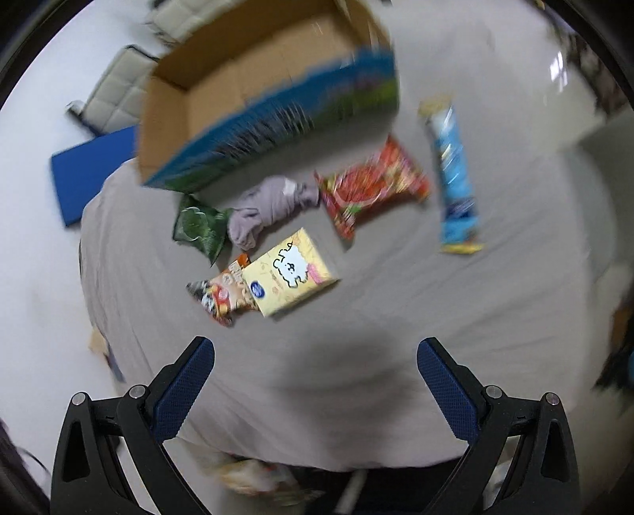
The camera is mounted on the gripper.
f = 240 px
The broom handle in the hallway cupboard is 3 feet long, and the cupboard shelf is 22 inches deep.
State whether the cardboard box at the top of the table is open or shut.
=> The cardboard box is open.
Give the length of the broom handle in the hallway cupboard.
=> The broom handle is 3 feet long.
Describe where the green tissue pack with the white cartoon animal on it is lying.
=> The pack with the white cartoon animal is yellow, not green, and it lies on the grey cloth next to a small snack packet.
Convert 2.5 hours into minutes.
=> 150 minutes
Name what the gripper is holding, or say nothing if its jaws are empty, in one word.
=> Nothing
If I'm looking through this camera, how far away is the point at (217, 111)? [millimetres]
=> 345 mm
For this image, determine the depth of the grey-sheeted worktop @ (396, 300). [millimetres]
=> 281 mm
